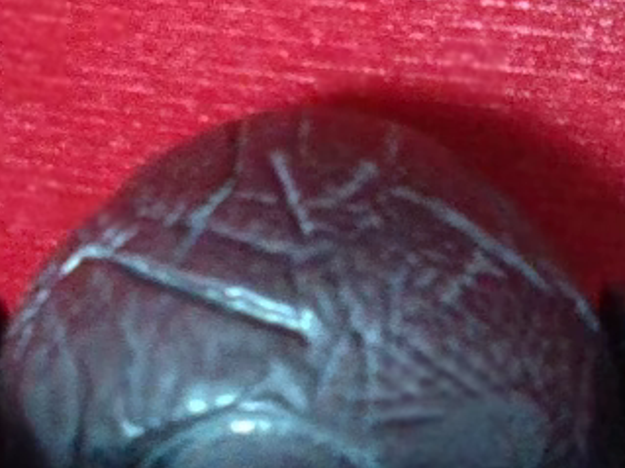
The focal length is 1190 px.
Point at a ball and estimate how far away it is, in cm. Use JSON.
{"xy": [304, 347], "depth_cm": 8.2}
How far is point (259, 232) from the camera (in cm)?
8.8
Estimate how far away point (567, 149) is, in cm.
13.0
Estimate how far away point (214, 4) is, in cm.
12.5
